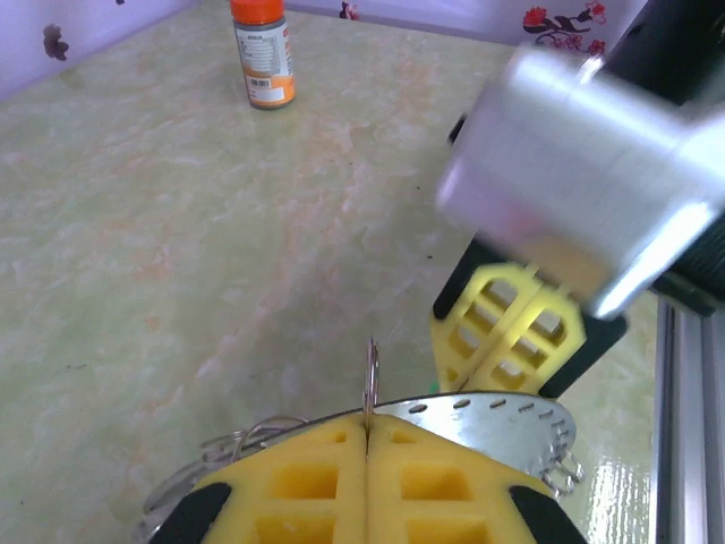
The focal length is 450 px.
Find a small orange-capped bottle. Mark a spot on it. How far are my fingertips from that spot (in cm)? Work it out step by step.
Where the fingertips would meet: pixel (367, 410), depth ≈ 9.5 cm
Small orange-capped bottle: pixel (261, 25), depth ≈ 42.8 cm
Forward = object depth − fingertip depth = 42.8 − 9.5 = 33.3 cm
Right of the fingertips ≈ -9.9 cm
Down from the fingertips ≈ -26.8 cm
Total distance = √(forward² + right² + down²) = √(33.3² + (-9.9)² + (-26.8)²) = 43.9 cm
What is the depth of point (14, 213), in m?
0.38
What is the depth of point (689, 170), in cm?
6.1
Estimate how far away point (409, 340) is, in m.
0.29
